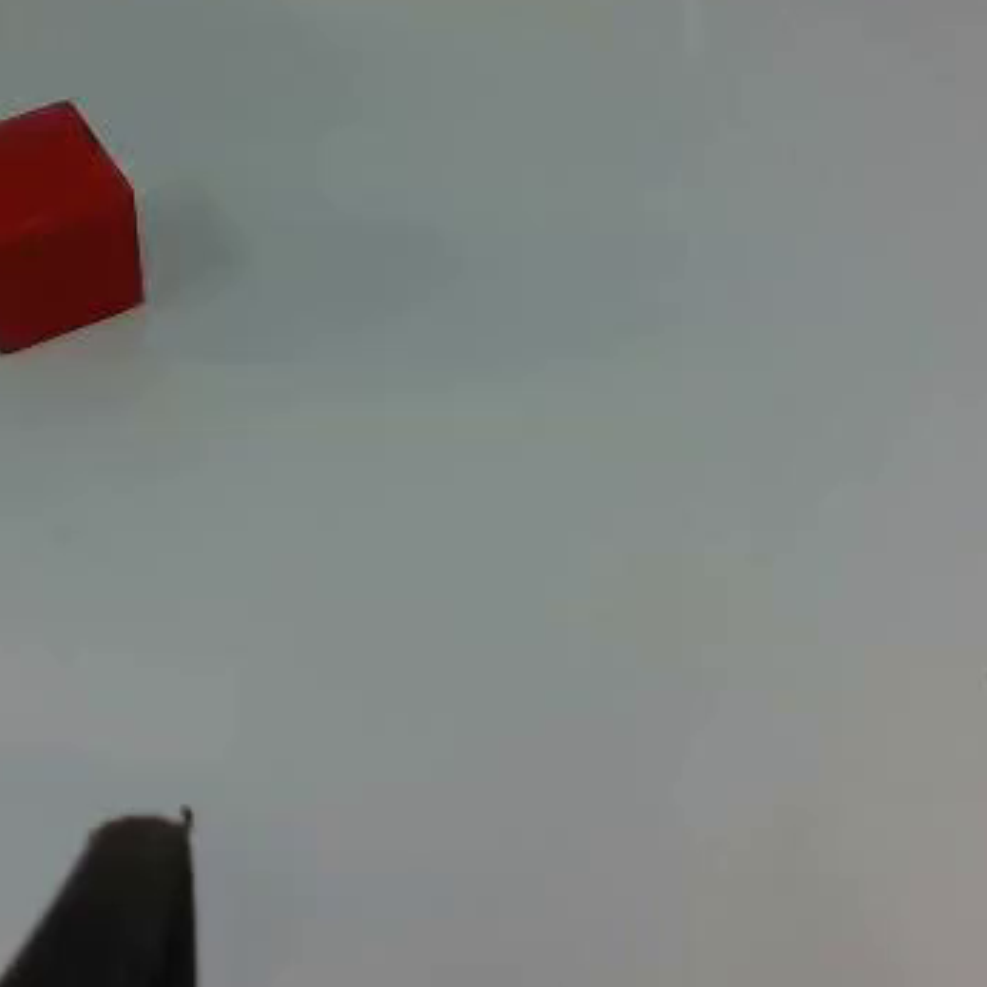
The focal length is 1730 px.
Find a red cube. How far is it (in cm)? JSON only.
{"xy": [32, 201], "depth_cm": 50.9}
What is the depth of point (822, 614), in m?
0.467
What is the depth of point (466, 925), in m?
0.411
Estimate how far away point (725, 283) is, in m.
0.549
